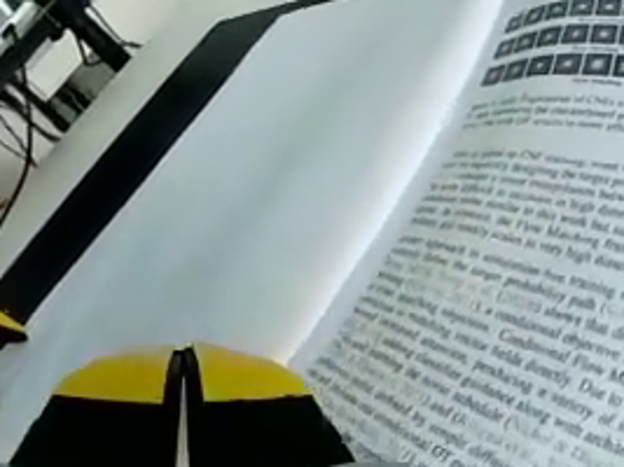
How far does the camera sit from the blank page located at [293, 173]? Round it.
18 cm

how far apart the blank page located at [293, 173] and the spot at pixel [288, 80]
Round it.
8 cm

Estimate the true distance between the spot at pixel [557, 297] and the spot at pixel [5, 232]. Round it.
45 cm

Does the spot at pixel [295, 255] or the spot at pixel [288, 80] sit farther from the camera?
the spot at pixel [288, 80]

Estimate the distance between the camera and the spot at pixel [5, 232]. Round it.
40 cm

